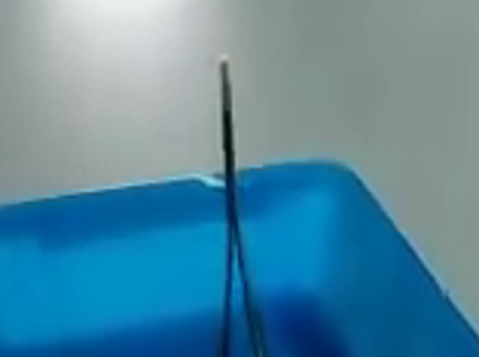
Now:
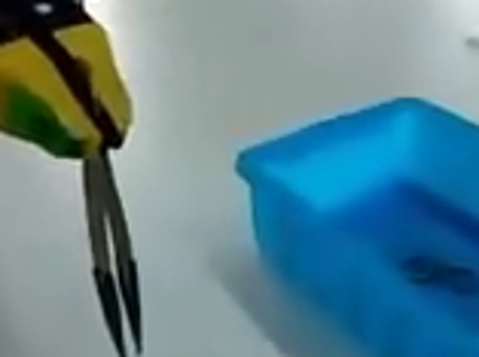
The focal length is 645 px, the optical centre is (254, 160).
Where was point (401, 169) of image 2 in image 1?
[295, 281]
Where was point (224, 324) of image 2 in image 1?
out of view
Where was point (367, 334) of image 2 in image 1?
out of view
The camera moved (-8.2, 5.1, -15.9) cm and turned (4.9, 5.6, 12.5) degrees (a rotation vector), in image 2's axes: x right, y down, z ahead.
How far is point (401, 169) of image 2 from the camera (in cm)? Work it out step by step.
In image 1: (295, 281)
Lens distortion: small
Without the rotation = (295, 281) rotated by (-4.9, -5.6, -12.5) degrees = (264, 333)
Shift in y = 333 - 169 = 164 px
Pixels from centre = 333 - 160 = 173 px
Depth = (focal length * move down - pixels from centre * move ahead) / shift = (645 * 5.1 - 173 * (-15.9)) / 164 = (3289.5 - (-2750.7)) / 164 = 6040.2 / 164 = 36.8 cm
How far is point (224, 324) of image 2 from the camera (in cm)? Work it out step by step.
In image 1: out of view, so can't triangulate
Depth ≈ 28.4 cm
